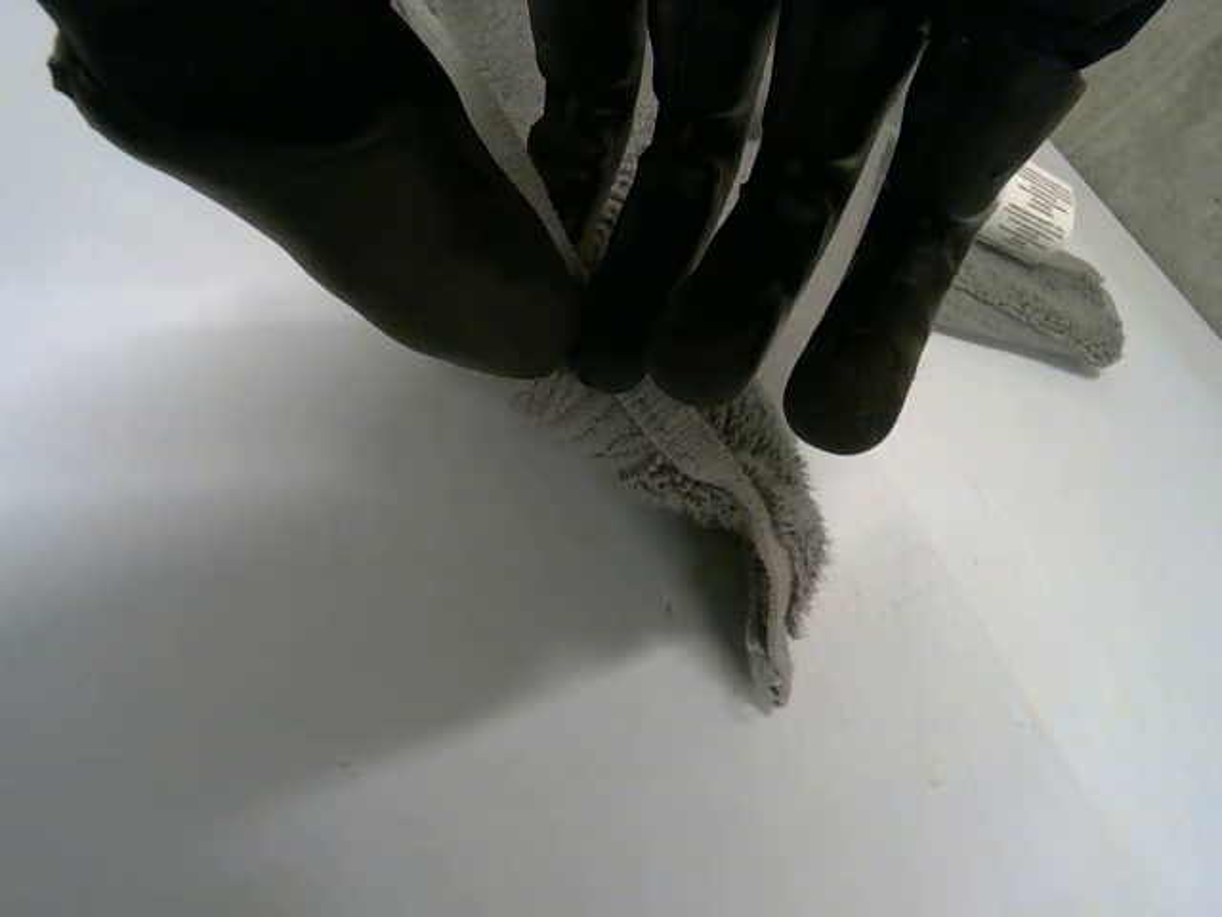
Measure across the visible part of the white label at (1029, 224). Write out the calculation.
True size ≈ 3.6 cm
Edge pixels: (1014, 254), (1055, 176)
Size in pixels = √((1055 - 1014)² + (254 - 176)²) = 88 px
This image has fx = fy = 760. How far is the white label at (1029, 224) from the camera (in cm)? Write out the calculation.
Distance from the camera = focal length × true size / size in pixels = 760 × 3.6 / 88 = 31.1 cm
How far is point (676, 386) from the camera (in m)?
0.12
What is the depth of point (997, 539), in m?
0.23
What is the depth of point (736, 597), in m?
0.16
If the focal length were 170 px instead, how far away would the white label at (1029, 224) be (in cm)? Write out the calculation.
Distance from the camera = focal length × true size / size in pixels = 170 × 3.6 / 88 = 7.0 cm
